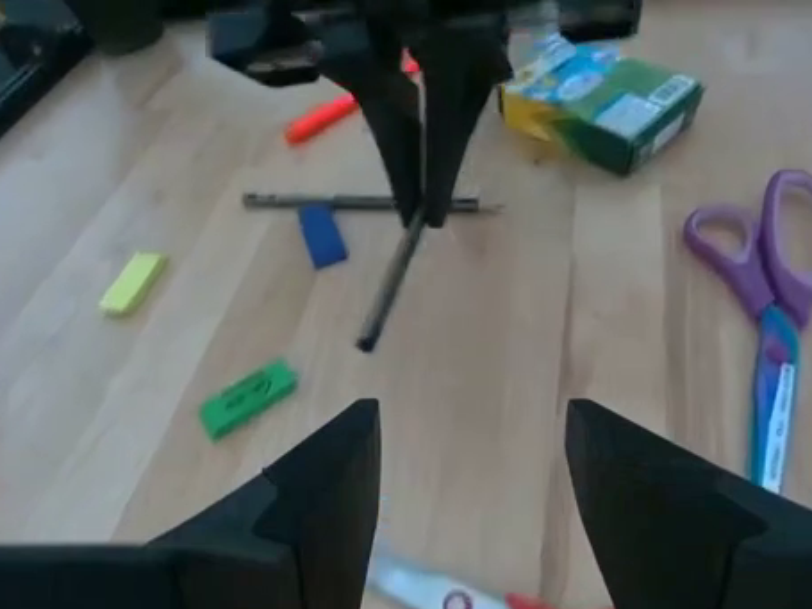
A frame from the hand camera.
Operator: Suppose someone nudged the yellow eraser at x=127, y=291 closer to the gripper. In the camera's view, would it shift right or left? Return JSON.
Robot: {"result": "right"}
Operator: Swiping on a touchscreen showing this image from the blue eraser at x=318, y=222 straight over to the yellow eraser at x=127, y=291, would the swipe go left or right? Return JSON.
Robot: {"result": "left"}
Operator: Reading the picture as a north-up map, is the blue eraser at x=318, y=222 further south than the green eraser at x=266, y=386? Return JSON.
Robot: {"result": "no"}
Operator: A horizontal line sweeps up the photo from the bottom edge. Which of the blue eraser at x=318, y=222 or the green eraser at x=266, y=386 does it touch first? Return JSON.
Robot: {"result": "the green eraser"}
